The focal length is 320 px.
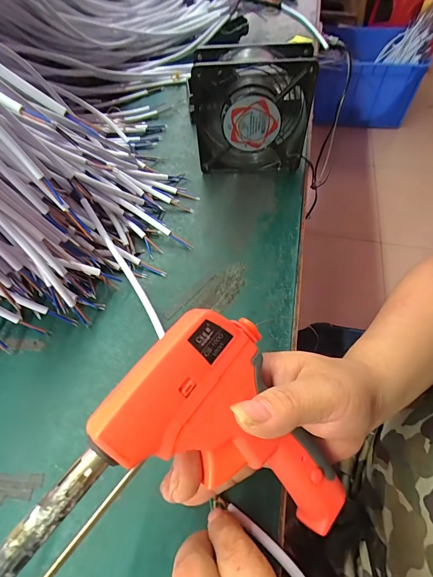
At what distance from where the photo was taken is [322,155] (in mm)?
780

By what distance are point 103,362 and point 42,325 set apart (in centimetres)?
7.3

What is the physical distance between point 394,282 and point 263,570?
1.42 metres

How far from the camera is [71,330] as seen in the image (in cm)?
28.9

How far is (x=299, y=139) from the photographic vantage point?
1.180ft

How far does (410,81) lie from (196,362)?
1874 millimetres

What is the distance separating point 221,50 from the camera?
1.053ft

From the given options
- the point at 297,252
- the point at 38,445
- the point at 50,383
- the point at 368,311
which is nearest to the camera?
the point at 38,445

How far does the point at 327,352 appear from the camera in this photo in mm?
438

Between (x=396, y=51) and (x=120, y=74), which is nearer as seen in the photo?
(x=120, y=74)

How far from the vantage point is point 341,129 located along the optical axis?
4.947 feet

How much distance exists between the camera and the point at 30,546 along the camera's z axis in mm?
124

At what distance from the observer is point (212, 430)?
0.16m

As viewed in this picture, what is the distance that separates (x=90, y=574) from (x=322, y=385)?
0.19 m

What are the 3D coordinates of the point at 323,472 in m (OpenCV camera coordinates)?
(0.063, 0.109, 0.188)

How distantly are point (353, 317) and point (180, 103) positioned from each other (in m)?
1.22

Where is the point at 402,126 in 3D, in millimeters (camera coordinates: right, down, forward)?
(963, -838, 1648)

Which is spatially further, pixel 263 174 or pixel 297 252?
pixel 263 174

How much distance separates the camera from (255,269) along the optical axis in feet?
1.05

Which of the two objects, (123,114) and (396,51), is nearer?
(123,114)

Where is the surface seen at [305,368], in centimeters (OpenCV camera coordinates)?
(5.3, 4.8, 19.1)

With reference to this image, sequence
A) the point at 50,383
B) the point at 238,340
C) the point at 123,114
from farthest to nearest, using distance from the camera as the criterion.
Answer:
the point at 123,114, the point at 50,383, the point at 238,340

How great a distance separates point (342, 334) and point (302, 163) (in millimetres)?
234
